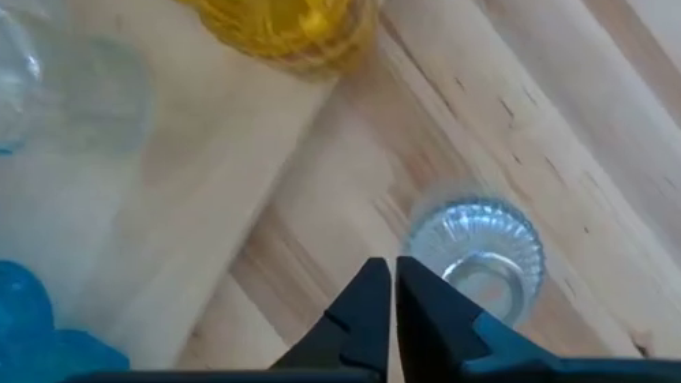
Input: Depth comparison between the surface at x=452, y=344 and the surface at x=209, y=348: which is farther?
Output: the surface at x=209, y=348
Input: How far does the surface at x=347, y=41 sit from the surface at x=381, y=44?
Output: 9.3 cm
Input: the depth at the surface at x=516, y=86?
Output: 25.3 cm
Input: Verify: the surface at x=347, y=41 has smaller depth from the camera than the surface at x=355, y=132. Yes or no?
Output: yes
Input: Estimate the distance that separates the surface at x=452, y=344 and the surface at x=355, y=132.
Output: 21.8 cm
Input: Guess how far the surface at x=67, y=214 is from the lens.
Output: 26.7 cm
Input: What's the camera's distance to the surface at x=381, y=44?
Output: 26.4 cm
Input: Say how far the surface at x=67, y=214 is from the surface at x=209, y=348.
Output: 12.7 cm
